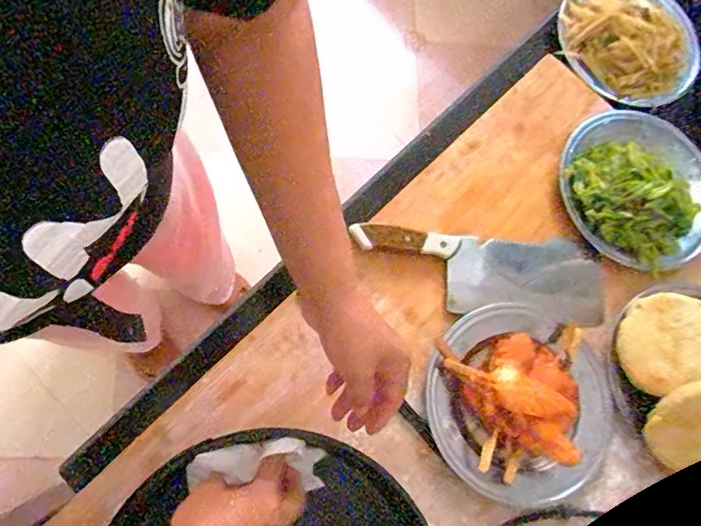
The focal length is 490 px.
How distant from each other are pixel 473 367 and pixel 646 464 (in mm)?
226

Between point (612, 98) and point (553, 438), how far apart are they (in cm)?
46.4

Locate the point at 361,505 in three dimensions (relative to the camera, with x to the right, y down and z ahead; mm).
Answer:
(9, 220, 443)

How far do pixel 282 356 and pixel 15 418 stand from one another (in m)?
1.069

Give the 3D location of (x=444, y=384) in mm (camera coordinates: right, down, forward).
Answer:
(100, 132, 538)

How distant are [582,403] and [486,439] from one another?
11.8cm

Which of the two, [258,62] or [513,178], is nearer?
[258,62]

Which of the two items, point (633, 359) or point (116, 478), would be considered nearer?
point (116, 478)

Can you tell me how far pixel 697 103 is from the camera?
0.733m

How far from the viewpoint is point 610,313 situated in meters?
0.594

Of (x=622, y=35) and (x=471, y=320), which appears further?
(x=622, y=35)

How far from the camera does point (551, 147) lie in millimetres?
638

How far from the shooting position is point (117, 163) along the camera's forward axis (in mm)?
205

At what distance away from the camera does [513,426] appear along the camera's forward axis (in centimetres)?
51.9

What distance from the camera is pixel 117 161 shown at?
204 millimetres

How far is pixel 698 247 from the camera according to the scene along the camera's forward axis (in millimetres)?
648

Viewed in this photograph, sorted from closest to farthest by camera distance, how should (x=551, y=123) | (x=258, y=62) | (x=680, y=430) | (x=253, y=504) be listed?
1. (x=258, y=62)
2. (x=253, y=504)
3. (x=680, y=430)
4. (x=551, y=123)

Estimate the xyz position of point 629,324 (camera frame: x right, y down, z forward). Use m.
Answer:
(0.316, 0.071, 0.586)

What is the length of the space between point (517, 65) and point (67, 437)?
1.277 metres

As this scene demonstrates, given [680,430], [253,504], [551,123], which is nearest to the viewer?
[253,504]

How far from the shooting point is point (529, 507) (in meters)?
0.532

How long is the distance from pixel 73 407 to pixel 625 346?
1.215 meters

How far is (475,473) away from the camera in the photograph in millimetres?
525
